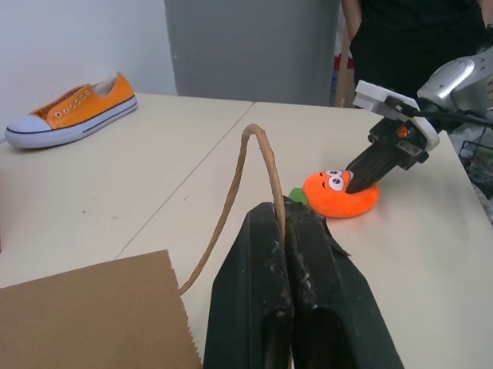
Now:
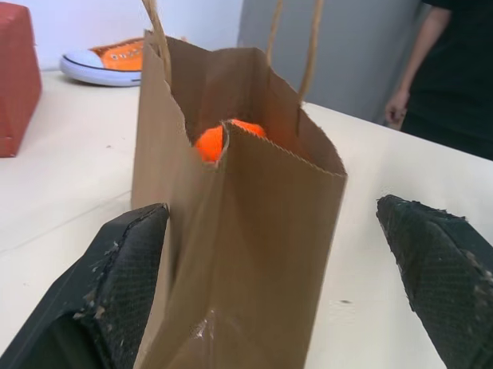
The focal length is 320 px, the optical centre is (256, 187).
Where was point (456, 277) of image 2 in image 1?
on the gripper
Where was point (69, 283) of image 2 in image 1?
on the gripper
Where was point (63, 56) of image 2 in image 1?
[7, 128]
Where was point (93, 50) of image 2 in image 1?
[35, 113]
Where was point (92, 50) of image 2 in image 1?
[34, 114]
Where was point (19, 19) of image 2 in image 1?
out of view
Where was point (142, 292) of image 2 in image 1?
on the gripper
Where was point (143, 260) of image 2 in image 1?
on the gripper
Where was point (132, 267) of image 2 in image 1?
on the gripper
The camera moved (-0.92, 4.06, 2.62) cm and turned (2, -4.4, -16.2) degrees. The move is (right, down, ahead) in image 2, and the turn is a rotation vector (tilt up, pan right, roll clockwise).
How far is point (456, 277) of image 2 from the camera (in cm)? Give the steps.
Match in image 1: it moves with the camera, so can't triangulate
Depth ≈ 6.7 cm
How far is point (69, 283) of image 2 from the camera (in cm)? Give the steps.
Match in image 1: it moves with the camera, so can't triangulate
Depth ≈ 6.0 cm
